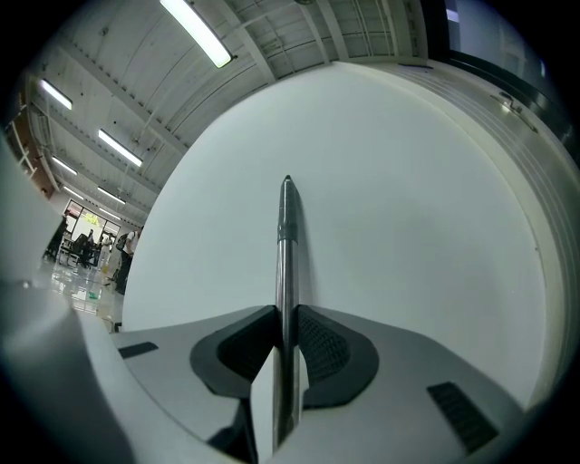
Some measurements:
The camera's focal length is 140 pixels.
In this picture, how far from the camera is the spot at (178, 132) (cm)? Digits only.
183.8

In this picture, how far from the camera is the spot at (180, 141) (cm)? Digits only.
199.0

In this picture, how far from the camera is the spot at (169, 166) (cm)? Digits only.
246.1

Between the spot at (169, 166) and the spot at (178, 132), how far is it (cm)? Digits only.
104.0

